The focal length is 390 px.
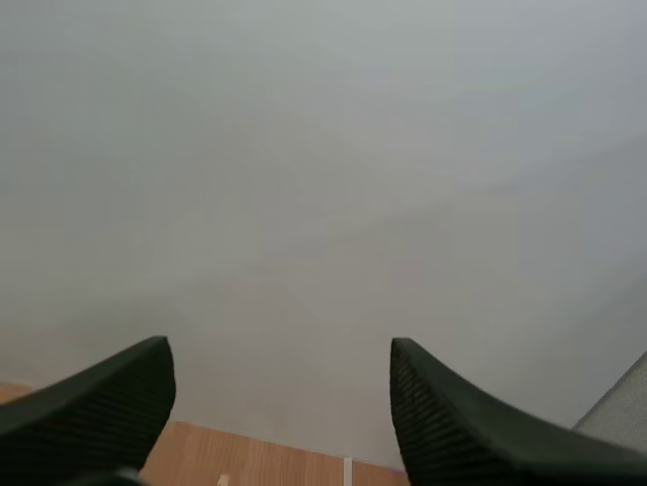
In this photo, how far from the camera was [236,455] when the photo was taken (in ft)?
1.704

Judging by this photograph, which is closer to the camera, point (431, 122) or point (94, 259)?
point (431, 122)

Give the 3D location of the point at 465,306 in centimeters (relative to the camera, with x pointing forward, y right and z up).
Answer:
(41.5, 14.8, -6.3)

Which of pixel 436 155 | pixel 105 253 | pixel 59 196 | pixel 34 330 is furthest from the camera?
pixel 34 330

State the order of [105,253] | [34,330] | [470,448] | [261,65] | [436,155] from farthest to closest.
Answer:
[34,330] → [105,253] → [436,155] → [261,65] → [470,448]

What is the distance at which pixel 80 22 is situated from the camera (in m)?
0.291

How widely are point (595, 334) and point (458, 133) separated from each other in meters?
0.290

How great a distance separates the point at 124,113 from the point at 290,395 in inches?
14.50

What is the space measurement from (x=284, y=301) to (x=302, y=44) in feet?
0.817

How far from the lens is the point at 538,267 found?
1.267ft

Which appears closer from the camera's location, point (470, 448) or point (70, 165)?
point (470, 448)

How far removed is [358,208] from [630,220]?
0.250m

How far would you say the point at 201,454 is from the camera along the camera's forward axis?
508 mm

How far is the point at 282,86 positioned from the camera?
30.8 centimetres

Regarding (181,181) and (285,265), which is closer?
(181,181)

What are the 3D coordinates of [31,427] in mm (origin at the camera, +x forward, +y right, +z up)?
(63, -48, -29)

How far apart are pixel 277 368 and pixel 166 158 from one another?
273 mm

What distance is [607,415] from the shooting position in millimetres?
478

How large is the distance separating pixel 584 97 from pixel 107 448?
369mm

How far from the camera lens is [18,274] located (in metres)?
0.424

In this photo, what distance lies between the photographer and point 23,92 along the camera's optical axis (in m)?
0.320

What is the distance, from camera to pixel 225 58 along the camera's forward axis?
0.299 meters

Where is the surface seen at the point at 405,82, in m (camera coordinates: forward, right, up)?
(0.303, 0.062, 0.128)
